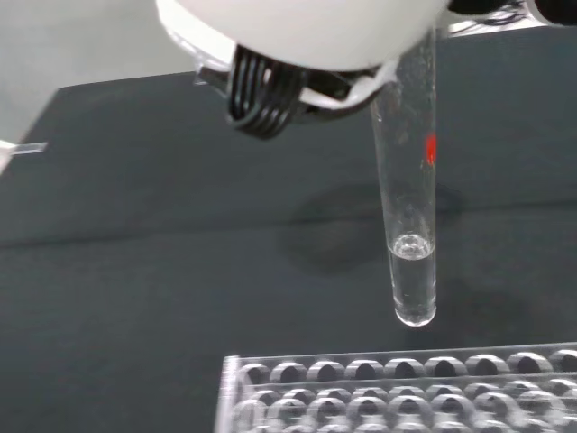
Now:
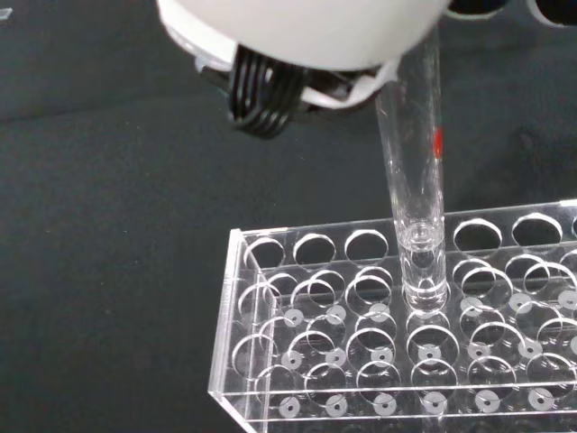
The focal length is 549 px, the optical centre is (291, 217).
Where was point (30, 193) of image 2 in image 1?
[64, 309]
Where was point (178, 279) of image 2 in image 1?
[184, 388]
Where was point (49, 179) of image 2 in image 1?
[80, 297]
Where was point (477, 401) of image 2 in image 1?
out of view
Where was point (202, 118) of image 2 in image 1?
[209, 251]
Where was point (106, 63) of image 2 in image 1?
[132, 199]
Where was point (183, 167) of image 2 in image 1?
[192, 292]
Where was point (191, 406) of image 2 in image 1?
out of view
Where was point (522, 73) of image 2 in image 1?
[459, 232]
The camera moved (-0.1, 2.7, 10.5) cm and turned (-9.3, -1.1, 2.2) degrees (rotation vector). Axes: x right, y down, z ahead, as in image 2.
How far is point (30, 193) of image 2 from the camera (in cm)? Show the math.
Same point in image 1: (64, 309)
Lens distortion: small
Without the rotation = (64, 309) rotated by (9.3, 1.1, -2.2) degrees = (81, 227)
Parallax in x = 81 - 30 = 51 px
Pixels from centre = 81 - 291 = -210 px
Depth = (focal length × move right - pixels from centre × move ahead) / parallax = (549 × (-0.1) - (-210) × 10.5) / 51 = (-54.9 - (-2205)) / 51 = 2150.1 / 51 = 42.2 cm
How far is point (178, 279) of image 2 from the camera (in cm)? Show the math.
Same point in image 1: (184, 388)
Lens distortion: small
Without the rotation = (184, 388) rotated by (9.3, 1.1, -2.2) degrees = (203, 297)
Parallax in x = 203 - 178 = 25 px
Pixels from centre = 203 - 291 = -88 px
Depth = (focal length × move right - pixels from centre × move ahead) / parallax = (549 × (-0.1) - (-88) × 10.5) / 25 = (-54.9 - (-924)) / 25 = 869.1 / 25 = 34.8 cm
